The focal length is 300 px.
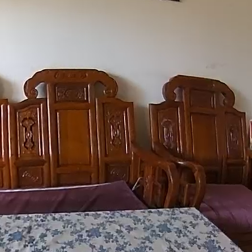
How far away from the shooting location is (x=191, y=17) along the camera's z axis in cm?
185.8

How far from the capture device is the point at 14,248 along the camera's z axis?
70.6 cm

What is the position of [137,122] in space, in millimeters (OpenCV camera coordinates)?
(72, -23, 1814)

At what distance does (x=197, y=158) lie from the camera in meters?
1.817

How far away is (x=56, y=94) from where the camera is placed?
1.637m

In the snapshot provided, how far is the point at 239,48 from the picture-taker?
1969 mm

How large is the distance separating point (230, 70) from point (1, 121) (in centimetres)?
151.0

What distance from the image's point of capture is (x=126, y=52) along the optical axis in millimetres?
1771

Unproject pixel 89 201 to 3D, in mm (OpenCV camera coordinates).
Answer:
(-171, 354, 1355)

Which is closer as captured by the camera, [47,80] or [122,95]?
[47,80]

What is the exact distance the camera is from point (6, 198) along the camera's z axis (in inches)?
52.71

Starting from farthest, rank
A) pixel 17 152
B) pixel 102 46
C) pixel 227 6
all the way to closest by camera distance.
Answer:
1. pixel 227 6
2. pixel 102 46
3. pixel 17 152

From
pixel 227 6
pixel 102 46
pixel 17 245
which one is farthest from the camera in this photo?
pixel 227 6

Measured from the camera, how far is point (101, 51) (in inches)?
68.18

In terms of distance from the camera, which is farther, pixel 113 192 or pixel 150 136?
pixel 150 136

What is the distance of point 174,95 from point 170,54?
262 millimetres

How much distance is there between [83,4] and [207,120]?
101.0 cm

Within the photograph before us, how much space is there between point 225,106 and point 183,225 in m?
1.162

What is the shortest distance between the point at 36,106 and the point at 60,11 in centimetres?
58.9

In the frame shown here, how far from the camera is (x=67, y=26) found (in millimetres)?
1668

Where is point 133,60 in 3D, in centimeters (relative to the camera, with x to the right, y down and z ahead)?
(6.2, -39.8, 178.7)

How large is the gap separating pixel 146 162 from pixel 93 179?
1.162 feet

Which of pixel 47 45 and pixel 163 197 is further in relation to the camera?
pixel 47 45
